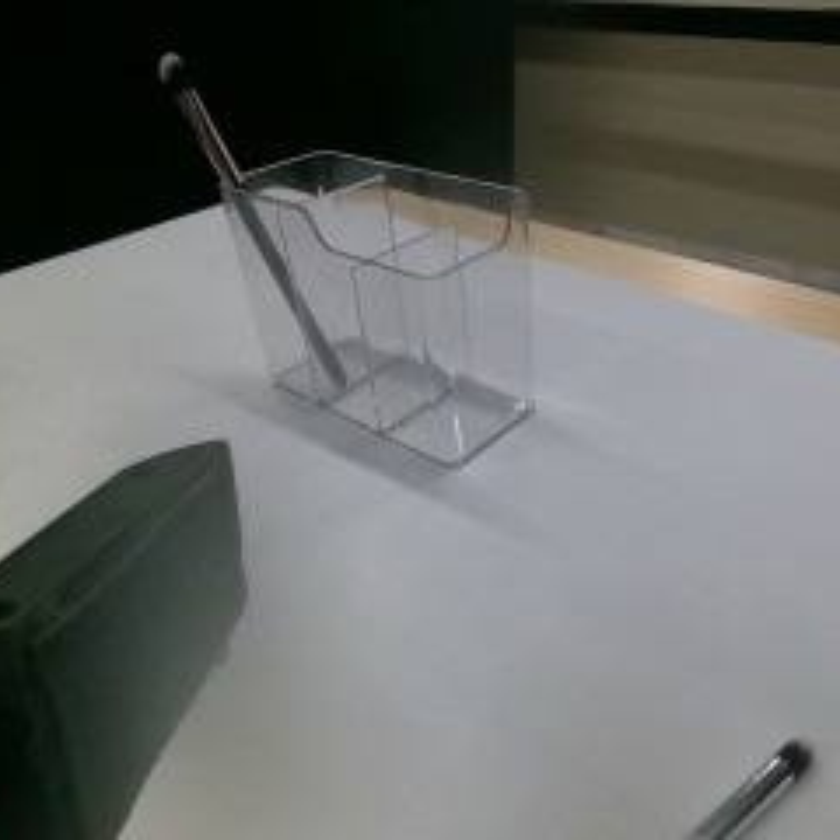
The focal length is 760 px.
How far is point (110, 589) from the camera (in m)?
0.06
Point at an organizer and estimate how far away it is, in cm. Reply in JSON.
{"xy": [428, 372], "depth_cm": 29.1}
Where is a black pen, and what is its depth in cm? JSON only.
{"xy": [747, 803], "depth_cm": 19.0}
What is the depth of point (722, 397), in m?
0.35
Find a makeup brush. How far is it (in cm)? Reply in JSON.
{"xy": [169, 64], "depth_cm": 30.5}
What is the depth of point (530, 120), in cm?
171.9
